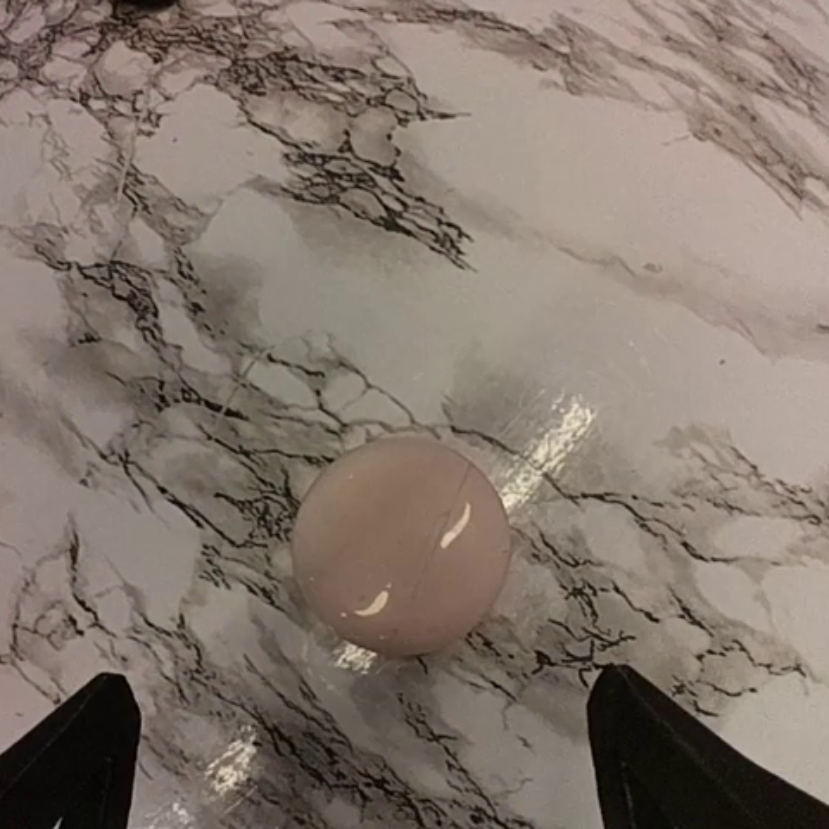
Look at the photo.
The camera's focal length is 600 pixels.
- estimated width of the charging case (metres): 0.049
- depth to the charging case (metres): 0.125
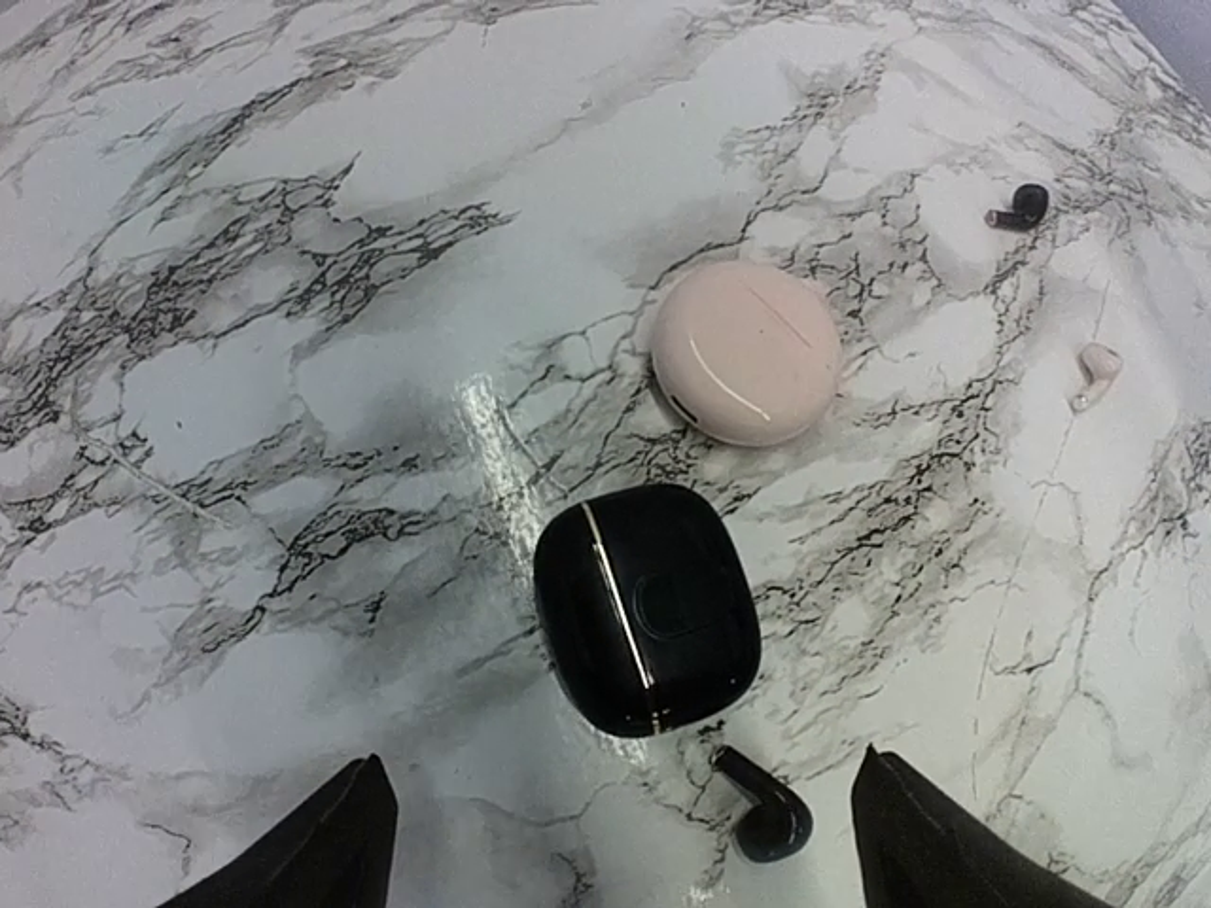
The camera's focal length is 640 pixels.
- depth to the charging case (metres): 0.148
